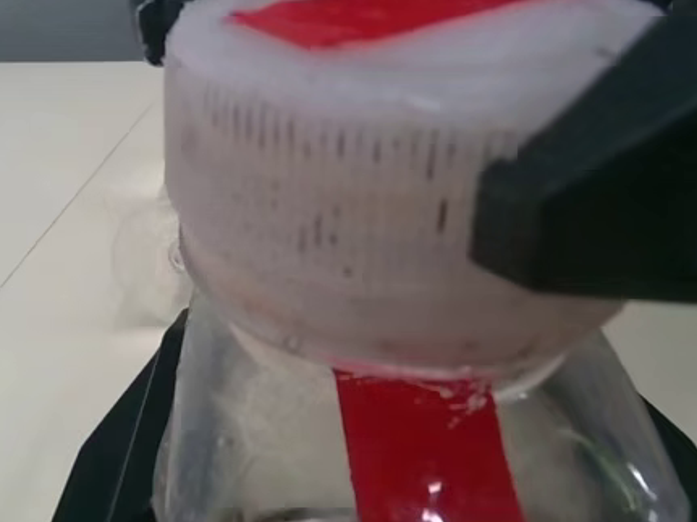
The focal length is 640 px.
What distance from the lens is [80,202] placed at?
361 mm

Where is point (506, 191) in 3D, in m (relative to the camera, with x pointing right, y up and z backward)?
(0.012, 0.005, -0.048)

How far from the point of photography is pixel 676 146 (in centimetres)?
4.6

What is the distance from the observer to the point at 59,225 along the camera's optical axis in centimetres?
34.2

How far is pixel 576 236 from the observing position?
0.047 metres

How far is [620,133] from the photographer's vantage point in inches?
1.85

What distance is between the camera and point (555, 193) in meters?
0.045

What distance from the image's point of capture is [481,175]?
53 mm

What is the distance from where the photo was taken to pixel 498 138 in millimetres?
54

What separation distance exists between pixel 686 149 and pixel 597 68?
16mm

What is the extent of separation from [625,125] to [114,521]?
0.055 meters

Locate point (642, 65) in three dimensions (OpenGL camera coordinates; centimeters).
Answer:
(2.4, 1.6, -5.3)

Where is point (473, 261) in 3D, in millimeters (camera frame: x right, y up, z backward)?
(11, 0, -57)

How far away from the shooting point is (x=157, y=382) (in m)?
0.069
